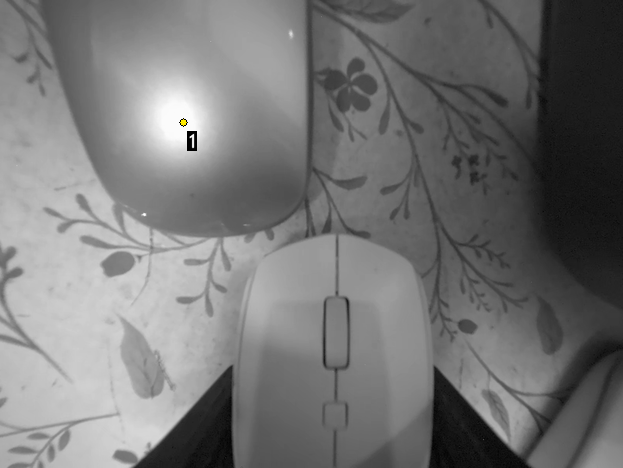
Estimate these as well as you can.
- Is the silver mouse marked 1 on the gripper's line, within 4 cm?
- No
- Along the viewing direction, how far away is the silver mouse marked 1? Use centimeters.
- It's about 6.1 cm away.
